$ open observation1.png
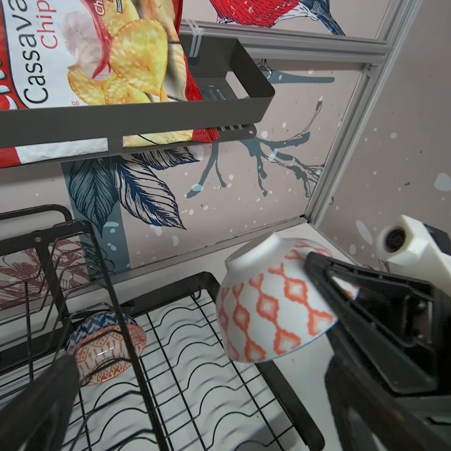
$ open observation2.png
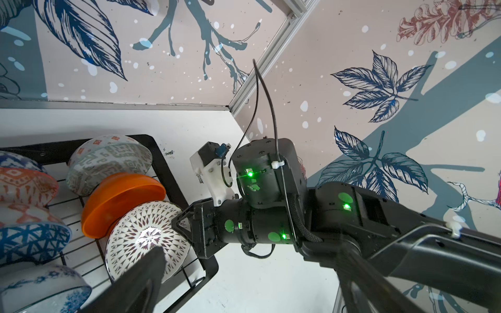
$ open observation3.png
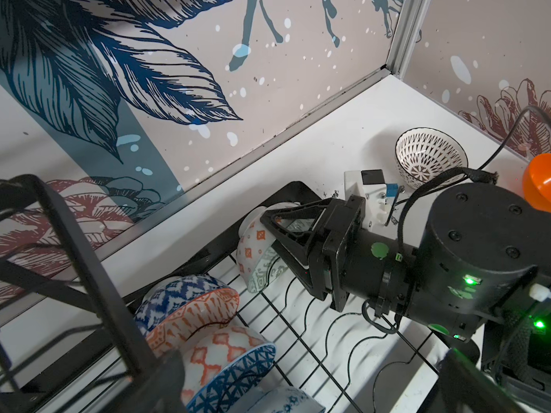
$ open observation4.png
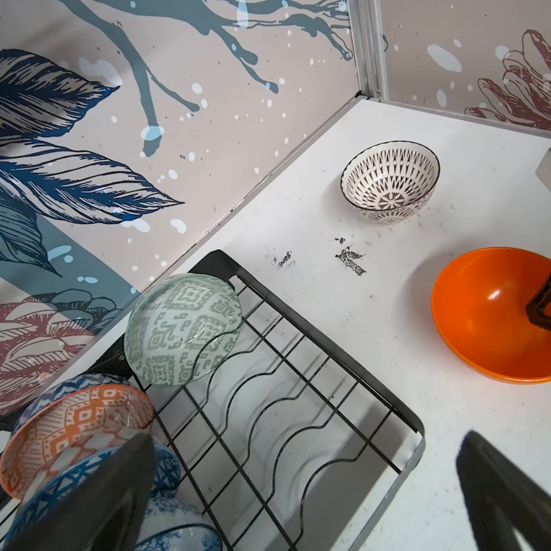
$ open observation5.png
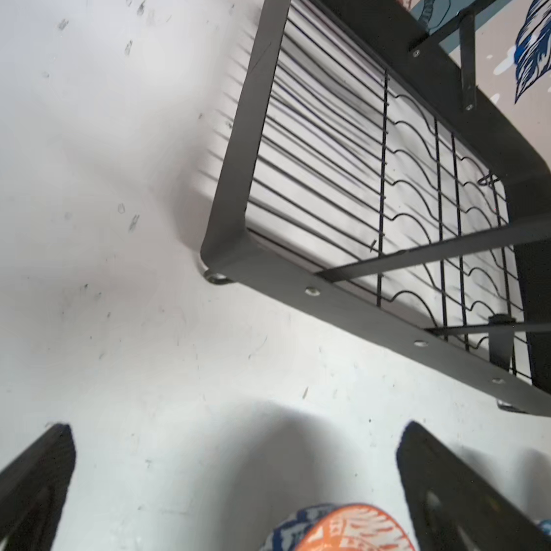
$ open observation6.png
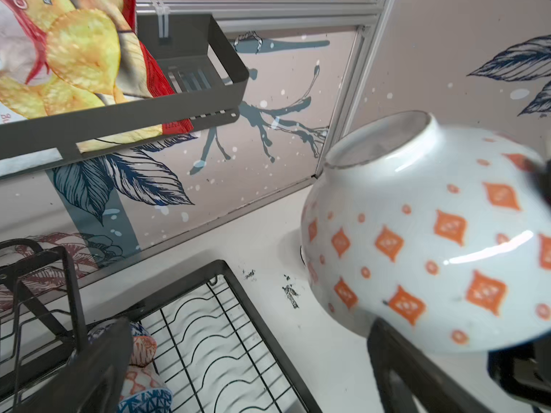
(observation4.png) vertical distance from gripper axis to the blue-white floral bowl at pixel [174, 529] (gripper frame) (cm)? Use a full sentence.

In tool coordinates, the vertical delta from the gripper's pointing axis to the blue-white floral bowl at pixel [174, 529] is 14.1 centimeters down.

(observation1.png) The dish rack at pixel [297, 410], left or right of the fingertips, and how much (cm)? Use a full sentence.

Relative to the jaws, the side-to-side position of the dish rack at pixel [297, 410] is 13.5 centimeters to the right.

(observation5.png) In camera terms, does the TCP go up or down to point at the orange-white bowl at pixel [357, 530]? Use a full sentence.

In image space, the end effector points at the orange-white bowl at pixel [357, 530] after moving down.

